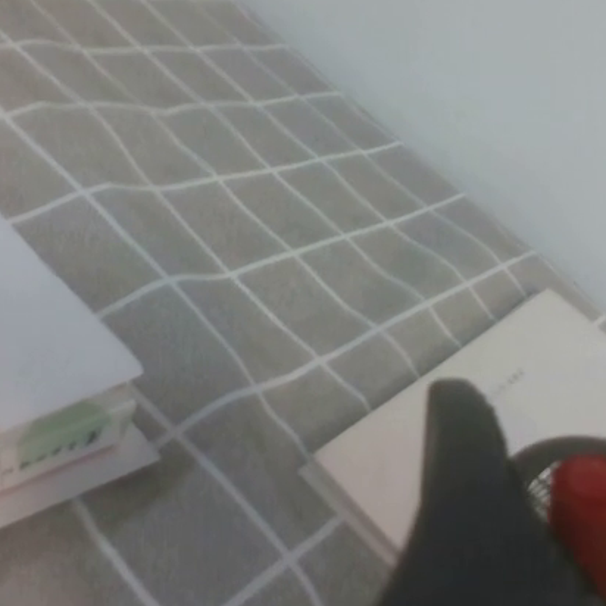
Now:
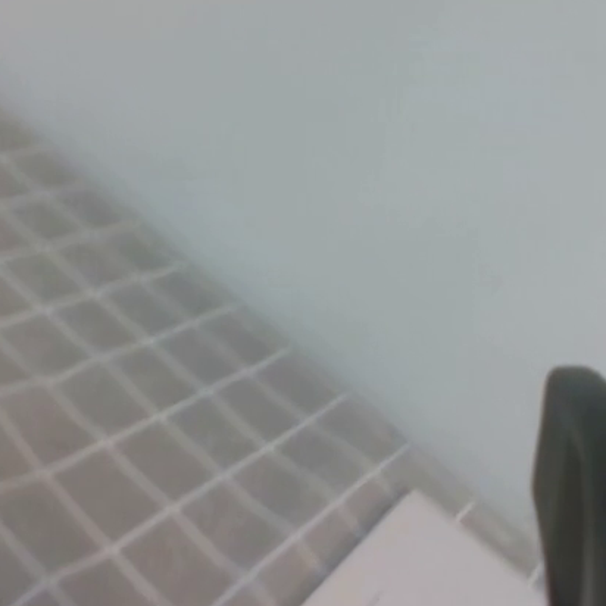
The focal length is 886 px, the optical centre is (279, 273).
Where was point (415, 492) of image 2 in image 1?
[547, 291]
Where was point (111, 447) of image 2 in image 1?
[222, 184]
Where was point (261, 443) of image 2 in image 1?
[381, 217]
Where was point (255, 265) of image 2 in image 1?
[373, 48]
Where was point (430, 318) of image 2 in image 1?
[584, 102]
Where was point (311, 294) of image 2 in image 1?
[438, 80]
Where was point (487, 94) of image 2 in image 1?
out of view
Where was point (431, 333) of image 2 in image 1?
[583, 120]
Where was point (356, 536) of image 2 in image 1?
[489, 319]
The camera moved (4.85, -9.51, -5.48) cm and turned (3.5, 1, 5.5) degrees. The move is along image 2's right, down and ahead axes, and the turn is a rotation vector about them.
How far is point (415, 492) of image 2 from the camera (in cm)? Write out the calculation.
In image 1: (547, 291)
Lens distortion: small
Without the rotation = (547, 291) rotated by (-3.5, -1, -5.5) degrees = (534, 320)
Parallax in y = 320 - 492 = -172 px
Pixels from centre = 320 - 273 = 47 px
Depth = (focal length * move down - pixels from centre * move ahead) / parallax = (886 * (-9.51) - 47 * (-5.48)) / (-172) = (-8425.86 - (-257.56)) / (-172) = -8168.3 / (-172) = 47.5 cm
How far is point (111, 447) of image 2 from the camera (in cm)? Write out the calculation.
In image 1: (222, 184)
Lens distortion: small
Without the rotation = (222, 184) rotated by (-3.5, -1, -5.5) degrees = (201, 245)
Parallax in y = 245 - 447 = -202 px
Pixels from centre = 245 - 273 = -28 px
Depth = (focal length * move down - pixels from centre * move ahead) / parallax = (886 * (-9.51) - (-28) * (-5.48)) / (-202) = (-8425.86 - 153.44) / (-202) = -8579.3 / (-202) = 42.5 cm
